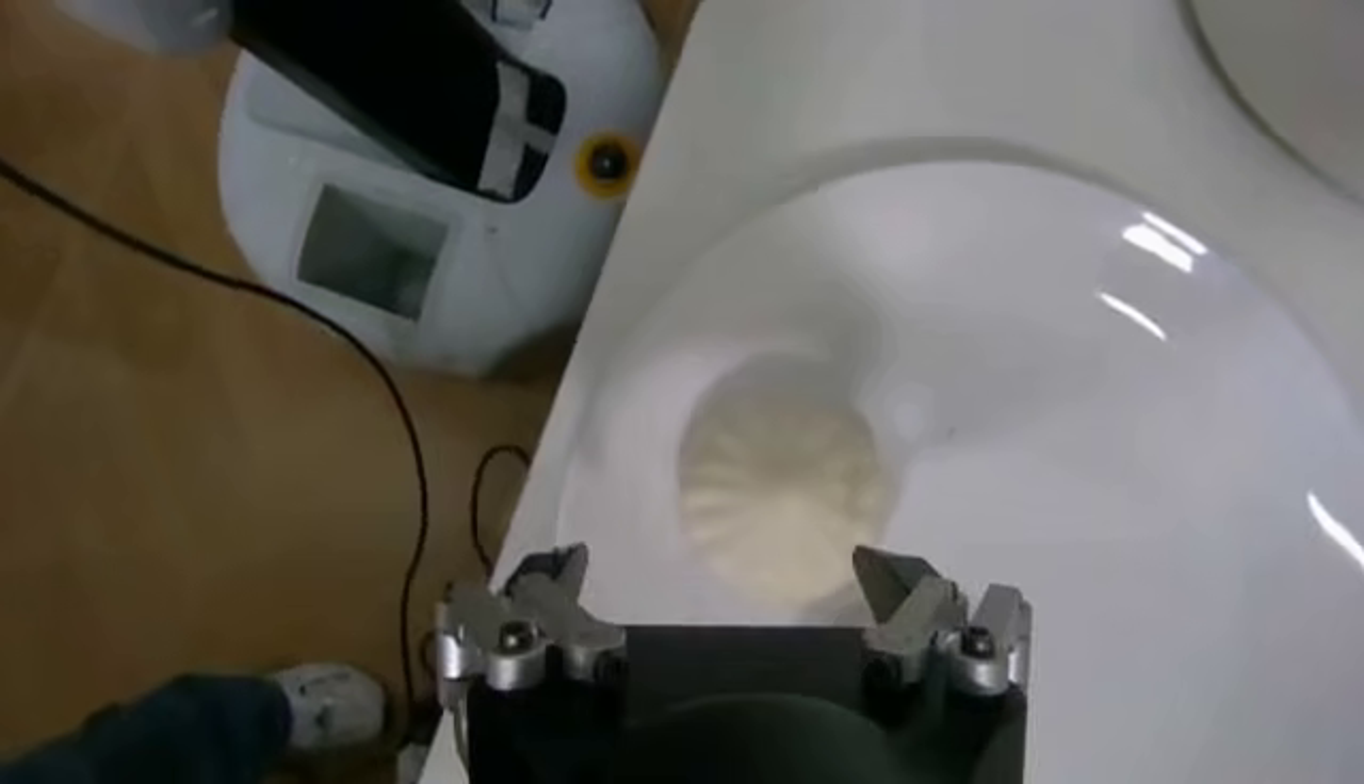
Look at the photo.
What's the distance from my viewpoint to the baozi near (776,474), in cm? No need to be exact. about 24 centimeters
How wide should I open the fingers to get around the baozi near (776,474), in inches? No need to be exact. about 3 inches
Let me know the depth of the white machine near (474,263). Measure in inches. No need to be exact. about 33 inches
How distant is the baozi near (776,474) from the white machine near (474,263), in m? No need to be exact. about 0.69 meters
